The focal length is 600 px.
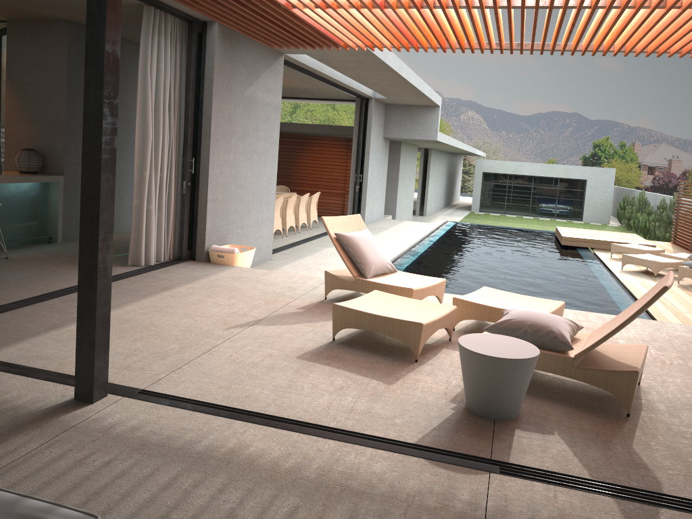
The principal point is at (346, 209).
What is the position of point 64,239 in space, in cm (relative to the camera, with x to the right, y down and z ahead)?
(-383, 41, 813)

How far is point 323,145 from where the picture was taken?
66.6ft

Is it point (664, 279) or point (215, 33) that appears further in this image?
point (215, 33)

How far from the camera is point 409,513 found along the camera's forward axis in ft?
7.99

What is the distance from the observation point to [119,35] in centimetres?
316

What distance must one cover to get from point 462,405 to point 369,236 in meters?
2.78

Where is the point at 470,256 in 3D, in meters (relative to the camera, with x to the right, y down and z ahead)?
(2.40, 0.91, 11.54)

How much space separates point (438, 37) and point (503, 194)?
25736 mm

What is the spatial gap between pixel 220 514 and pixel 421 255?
356 inches

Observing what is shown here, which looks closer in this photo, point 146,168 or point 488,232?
point 146,168

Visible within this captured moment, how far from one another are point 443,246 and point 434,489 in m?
10.2

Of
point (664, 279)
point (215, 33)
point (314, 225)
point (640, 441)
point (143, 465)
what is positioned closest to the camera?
point (143, 465)

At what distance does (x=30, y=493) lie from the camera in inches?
93.9

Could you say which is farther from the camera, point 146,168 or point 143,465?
point 146,168

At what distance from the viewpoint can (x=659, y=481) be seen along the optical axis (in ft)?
9.42

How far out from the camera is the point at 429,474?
2.75 m

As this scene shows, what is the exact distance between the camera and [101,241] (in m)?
3.17

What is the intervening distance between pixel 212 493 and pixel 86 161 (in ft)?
5.82

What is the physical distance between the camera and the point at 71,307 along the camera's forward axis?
5087mm

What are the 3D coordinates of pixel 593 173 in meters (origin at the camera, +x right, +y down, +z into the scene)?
(12.35, -1.80, 29.77)

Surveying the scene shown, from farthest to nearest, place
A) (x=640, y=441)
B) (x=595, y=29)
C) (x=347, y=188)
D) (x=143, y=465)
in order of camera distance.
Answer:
(x=347, y=188)
(x=595, y=29)
(x=640, y=441)
(x=143, y=465)

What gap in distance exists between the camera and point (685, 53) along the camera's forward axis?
627cm

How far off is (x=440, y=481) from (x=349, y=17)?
177 inches
